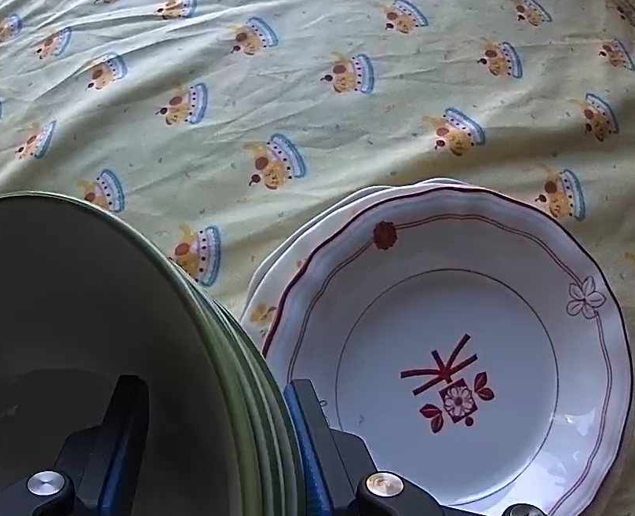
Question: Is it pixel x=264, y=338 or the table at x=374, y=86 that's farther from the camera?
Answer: the table at x=374, y=86

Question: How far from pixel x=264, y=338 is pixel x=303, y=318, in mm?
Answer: 21 millimeters

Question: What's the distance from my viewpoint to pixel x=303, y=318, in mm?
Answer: 211 millimeters

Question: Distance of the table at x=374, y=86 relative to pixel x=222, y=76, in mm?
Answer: 106 millimeters

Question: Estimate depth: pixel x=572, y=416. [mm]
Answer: 203 millimeters

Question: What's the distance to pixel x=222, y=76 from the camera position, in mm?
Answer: 323 millimeters

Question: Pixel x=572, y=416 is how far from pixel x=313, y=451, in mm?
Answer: 173 millimeters

